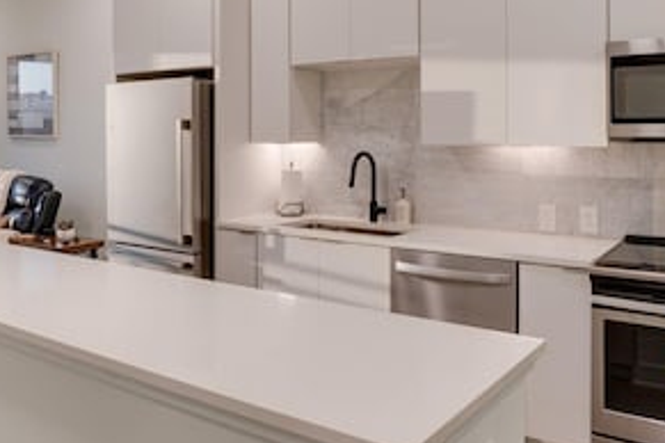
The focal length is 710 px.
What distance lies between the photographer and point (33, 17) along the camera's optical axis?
619 cm

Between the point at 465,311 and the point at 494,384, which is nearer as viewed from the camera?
the point at 494,384

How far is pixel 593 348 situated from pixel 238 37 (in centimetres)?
250

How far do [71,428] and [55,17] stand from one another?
505cm

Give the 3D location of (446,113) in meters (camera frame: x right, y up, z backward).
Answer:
(0.55, 0.54, -3.47)

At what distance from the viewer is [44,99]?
6.16 metres

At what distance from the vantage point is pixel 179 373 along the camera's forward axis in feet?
4.85

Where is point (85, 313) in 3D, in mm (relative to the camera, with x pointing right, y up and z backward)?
(-672, -245, -1914)

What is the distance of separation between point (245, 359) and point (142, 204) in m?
2.80

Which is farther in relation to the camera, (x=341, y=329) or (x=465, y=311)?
(x=465, y=311)

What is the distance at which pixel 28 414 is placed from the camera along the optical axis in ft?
6.66

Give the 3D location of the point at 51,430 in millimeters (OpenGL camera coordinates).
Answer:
(-776, -566, -1969)

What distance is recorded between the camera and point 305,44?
388cm

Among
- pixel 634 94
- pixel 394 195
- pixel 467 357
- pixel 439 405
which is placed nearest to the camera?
pixel 439 405

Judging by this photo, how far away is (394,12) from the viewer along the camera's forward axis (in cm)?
355

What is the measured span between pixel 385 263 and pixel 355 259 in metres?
0.16

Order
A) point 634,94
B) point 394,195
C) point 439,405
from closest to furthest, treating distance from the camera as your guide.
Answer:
point 439,405
point 634,94
point 394,195

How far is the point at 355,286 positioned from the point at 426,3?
144 centimetres

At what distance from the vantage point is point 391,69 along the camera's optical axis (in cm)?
399

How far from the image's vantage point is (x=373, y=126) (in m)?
4.11

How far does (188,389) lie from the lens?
143 centimetres

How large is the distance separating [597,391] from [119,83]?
3249mm

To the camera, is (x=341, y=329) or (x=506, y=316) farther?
(x=506, y=316)
